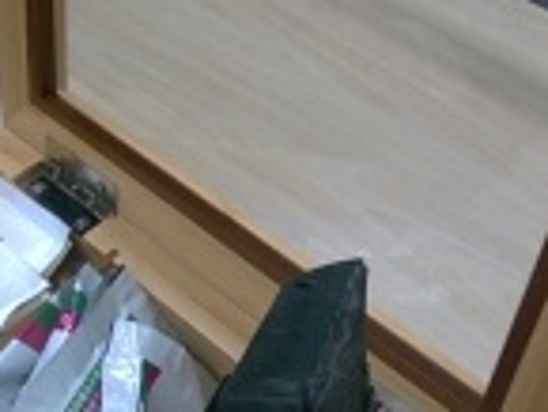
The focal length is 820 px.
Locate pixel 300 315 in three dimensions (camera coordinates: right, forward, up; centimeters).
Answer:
(0.3, 8.9, -1.2)

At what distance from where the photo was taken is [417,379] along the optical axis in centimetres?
20.9

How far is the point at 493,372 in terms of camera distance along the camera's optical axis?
0.205 meters

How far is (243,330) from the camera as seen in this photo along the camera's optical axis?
0.246 metres

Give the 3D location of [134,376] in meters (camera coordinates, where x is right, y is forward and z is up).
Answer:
(-0.036, 0.233, -0.046)

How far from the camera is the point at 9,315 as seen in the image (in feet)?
0.860

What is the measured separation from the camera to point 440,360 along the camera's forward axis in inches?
8.27

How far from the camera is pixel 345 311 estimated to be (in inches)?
3.52

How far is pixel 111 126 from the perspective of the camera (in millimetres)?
289

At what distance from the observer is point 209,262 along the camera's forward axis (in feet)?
0.838

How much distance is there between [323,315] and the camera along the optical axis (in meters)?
0.088

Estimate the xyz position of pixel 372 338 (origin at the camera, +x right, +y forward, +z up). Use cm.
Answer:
(2.7, 22.0, -3.6)
